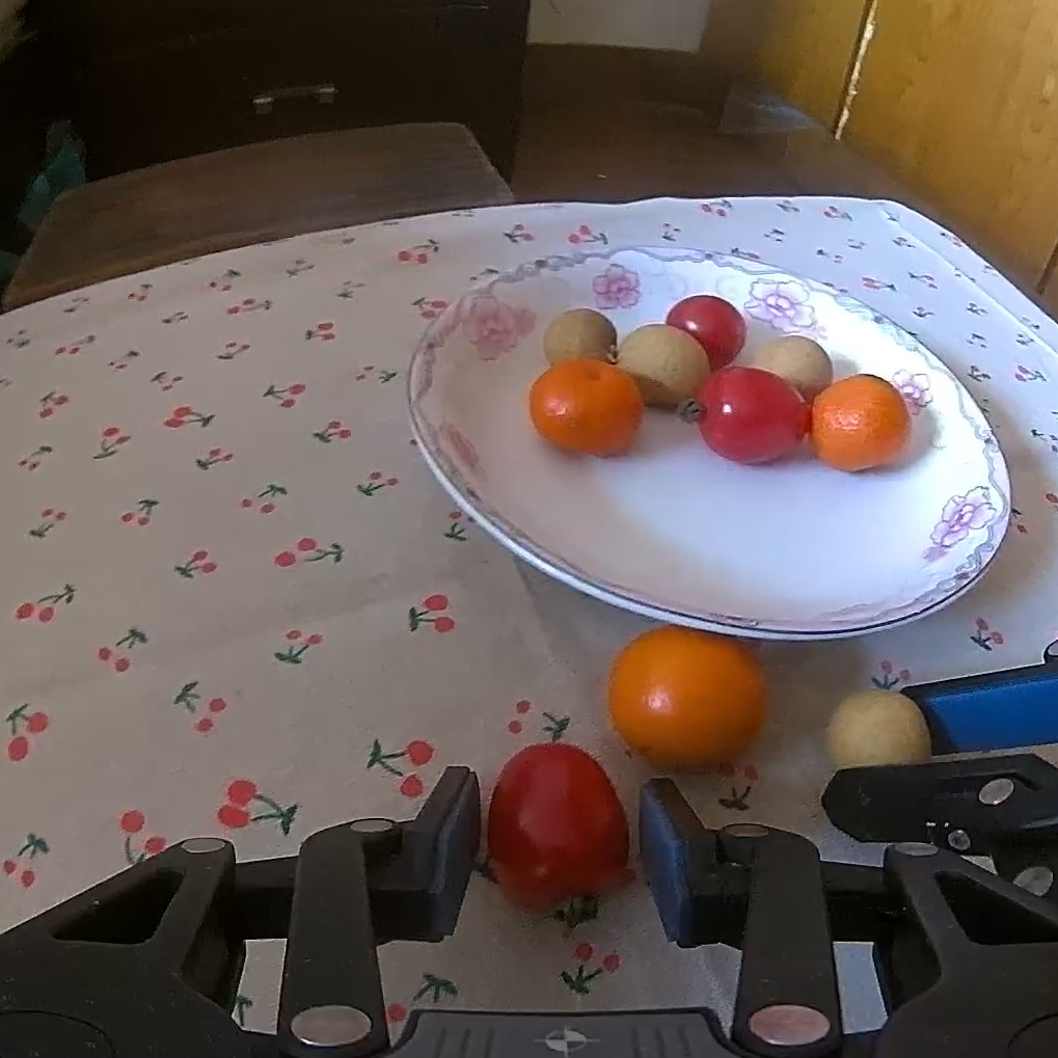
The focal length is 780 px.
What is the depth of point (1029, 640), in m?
0.212
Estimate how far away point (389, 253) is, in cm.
31.5
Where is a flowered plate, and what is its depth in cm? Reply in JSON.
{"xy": [668, 531], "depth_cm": 21.8}
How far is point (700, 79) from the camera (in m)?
1.144
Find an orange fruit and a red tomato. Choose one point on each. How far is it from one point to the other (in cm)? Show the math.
Orange fruit: at (684, 695), depth ≈ 15.9 cm
Red tomato: at (558, 835), depth ≈ 14.4 cm
Offset across the image ≈ 3.6 cm
Depth offset = 15.9 - 14.4 = 1.5 cm
Total distance = √(offset across the image² + depth offset²) = √(3.6² + 1.5²) = 3.9 cm
